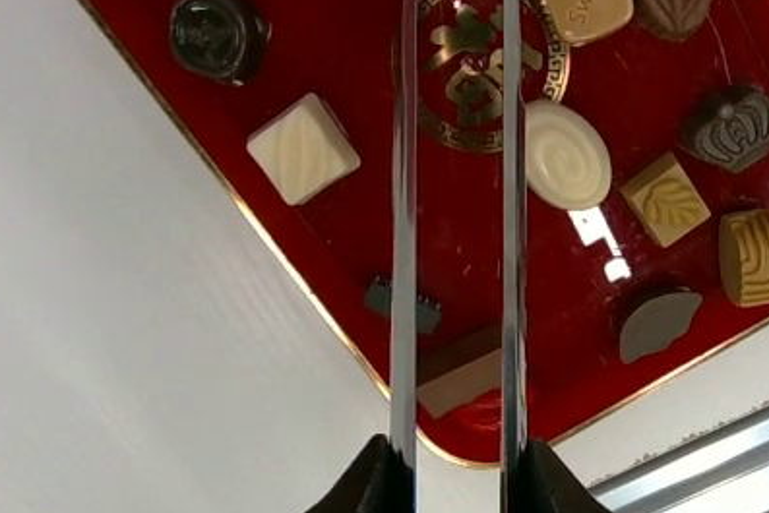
<question>Which side should I shove the round white swirl from, right or left, so it slides out of the frame across the more distant side edge?</question>
<answer>right</answer>
<question>Where should a text box go to avoid covering the round white swirl, left or right?</question>
<answer>left</answer>
